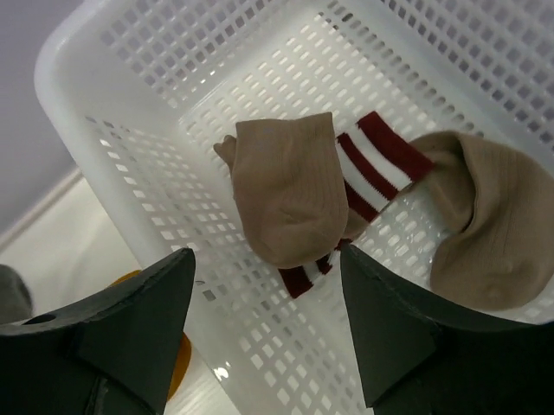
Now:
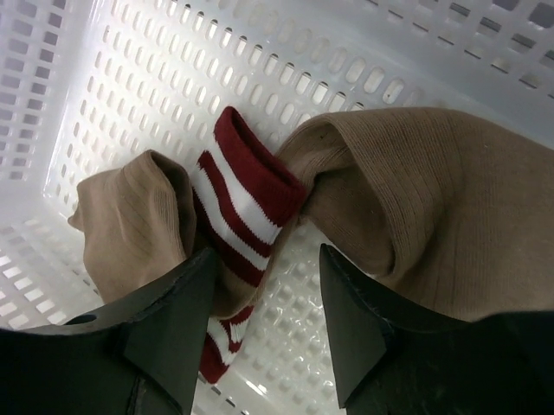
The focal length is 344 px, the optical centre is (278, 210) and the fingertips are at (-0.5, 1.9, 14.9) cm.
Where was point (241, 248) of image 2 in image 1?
[369, 193]
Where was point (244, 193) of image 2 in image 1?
[384, 160]
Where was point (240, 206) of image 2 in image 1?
[378, 166]
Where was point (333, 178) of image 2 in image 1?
[441, 169]
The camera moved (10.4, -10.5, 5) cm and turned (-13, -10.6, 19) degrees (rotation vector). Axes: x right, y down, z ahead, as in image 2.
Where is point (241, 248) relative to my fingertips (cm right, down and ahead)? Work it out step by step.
In image 1: (369, 193)
Lens distortion: small
With the camera's turn undone = (369, 193) rotated by (13, 10.6, -19) degrees = (421, 65)
Parallax in y = 65 - 248 = -183 px
Pixels from centre = 65 - 210 = -145 px
Depth = (focal length * move down - pixels from centre * move ahead) / parallax = (344 * (-10.5) - (-145) * 5) / (-183) = (-3612 - (-725)) / (-183) = -2887 / (-183) = 15.8 cm
Right of the camera = (x - centre x) * depth / focal length = (241 - 278) * 15.8 / 344 = -1.7 cm
Down from the camera = (y - centre y) * depth / focal length = (248 - 210) * 15.8 / 344 = 1.7 cm
From the fingertips = (right, down, depth) - fingertips = (-1.7, 1.7, 15.8) - (-0.5, 1.9, 14.9) = (-1.2, -0.2, 0.9) cm
Would closing now pinch that exact spot? maybe
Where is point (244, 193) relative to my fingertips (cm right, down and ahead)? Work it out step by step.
In image 1: (384, 160)
Lens distortion: small
With the camera's turn undone = (384, 160) rotated by (13, 10.6, -19) degrees = (429, 20)
Parallax in x = 429 - 244 = 185 px
Pixels from centre = 429 - 278 = 151 px
Depth = (focal length * move right - pixels from centre * move ahead) / parallax = (344 * 10.4 - 151 * 5) / 185 = (3577.6 - 755) / 185 = 2822.6 / 185 = 15.3 cm
Right of the camera = (x - centre x) * depth / focal length = (244 - 278) * 15.3 / 344 = -1.5 cm
Down from the camera = (y - centre y) * depth / focal length = (193 - 210) * 15.3 / 344 = -0.8 cm
From the fingertips = (right, down, depth) - fingertips = (-1.5, -0.8, 15.3) - (-0.5, 1.9, 14.9) = (-1.0, -2.7, 0.4) cm
Would closing now pinch that exact spot? no
